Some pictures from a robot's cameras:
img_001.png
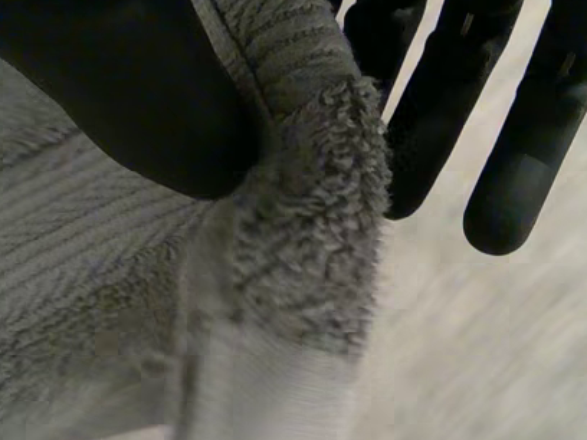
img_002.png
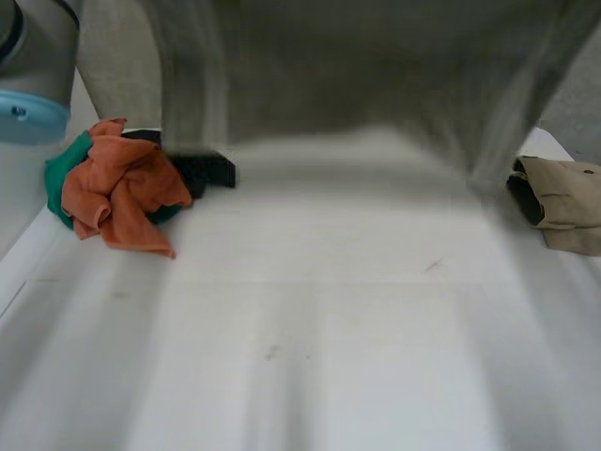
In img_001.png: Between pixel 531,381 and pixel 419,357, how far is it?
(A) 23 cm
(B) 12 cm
B
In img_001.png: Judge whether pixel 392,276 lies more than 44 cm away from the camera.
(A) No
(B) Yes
B
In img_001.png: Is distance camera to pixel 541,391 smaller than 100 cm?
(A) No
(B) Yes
B
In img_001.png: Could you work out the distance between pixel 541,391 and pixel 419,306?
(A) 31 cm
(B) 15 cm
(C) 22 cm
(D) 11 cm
B
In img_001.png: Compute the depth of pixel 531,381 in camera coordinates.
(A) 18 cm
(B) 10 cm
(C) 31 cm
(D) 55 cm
D
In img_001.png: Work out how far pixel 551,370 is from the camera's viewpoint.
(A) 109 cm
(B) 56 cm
B
